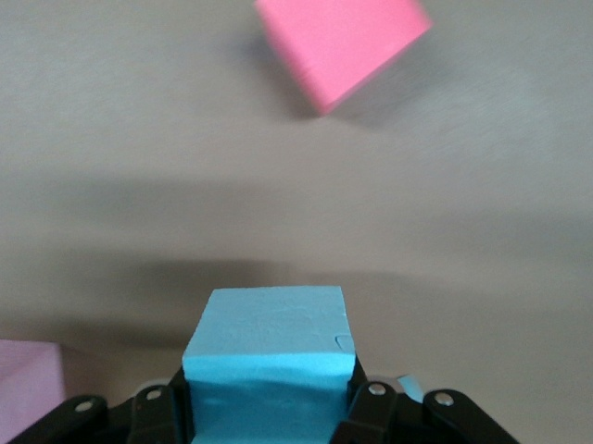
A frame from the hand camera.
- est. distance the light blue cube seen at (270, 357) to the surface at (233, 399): 2.1 cm.
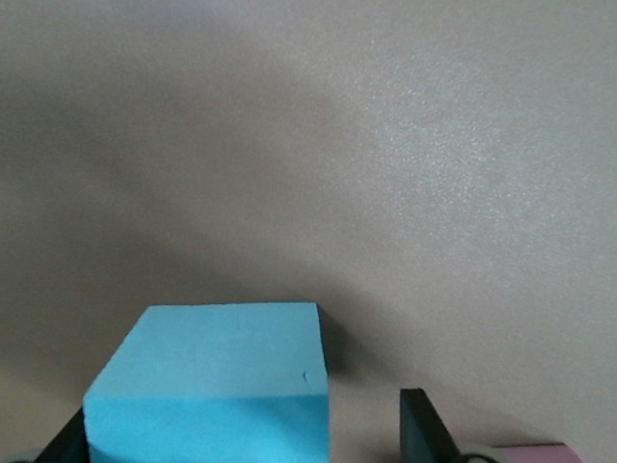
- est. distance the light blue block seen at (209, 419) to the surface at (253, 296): 6.0 cm.
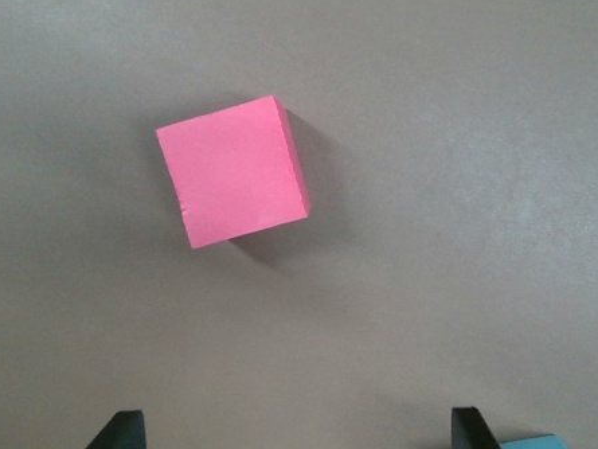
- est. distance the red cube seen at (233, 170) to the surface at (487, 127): 15.1 cm.
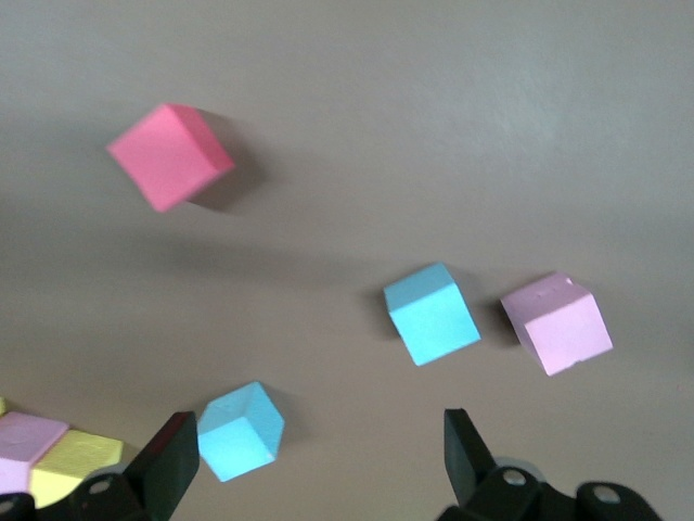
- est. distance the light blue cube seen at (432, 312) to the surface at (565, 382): 20.1 cm.
